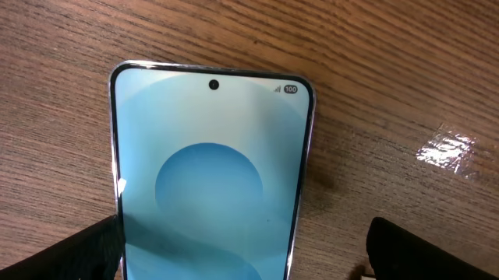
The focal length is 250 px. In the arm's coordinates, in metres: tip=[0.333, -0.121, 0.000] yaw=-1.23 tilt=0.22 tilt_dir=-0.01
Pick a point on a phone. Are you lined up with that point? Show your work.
Phone: at (212, 124)
Spot straight below the gripper: (246, 217)
Error right in the image ≈ -0.013 m
Error up in the image ≈ 0.039 m
Image right, in the arm's axes = (cos(yaw), sin(yaw)) = (cos(-1.23), sin(-1.23)) = (0.334, -0.942)
Image up, in the arm's axes = (-sin(yaw), cos(yaw)) = (0.942, 0.334)
Move = error right × image right + error up × image up = -0.013 × (0.334, -0.942) + 0.039 × (0.942, 0.334) = (0.032, 0.025) m
Goal = tip + move = (0.333, -0.121) + (0.032, 0.025) = (0.365, -0.096) m
Length of the move = √(0.032² + 0.025²) = 0.041 m
Lined up (within 0.02 m)? 0.041 ≥ 0.02, so no
